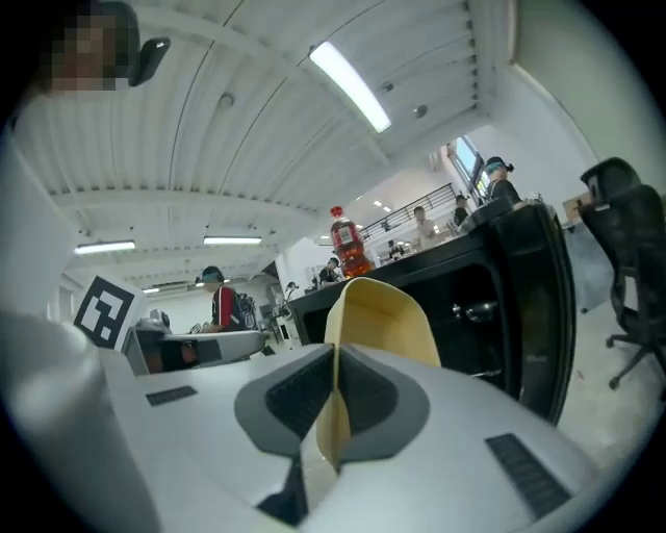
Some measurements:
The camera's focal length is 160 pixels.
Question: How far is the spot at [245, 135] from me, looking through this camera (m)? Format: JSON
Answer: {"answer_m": 1.28}

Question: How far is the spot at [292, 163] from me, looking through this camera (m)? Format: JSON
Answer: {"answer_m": 1.96}

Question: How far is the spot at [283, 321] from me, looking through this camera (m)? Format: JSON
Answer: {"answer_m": 3.90}

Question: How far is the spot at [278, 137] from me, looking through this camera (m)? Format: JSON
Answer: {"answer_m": 1.49}

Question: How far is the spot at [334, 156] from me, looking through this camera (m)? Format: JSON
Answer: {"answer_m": 2.08}

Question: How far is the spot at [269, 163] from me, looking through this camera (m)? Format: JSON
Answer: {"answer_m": 1.81}

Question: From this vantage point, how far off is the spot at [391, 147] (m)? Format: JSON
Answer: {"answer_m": 2.14}

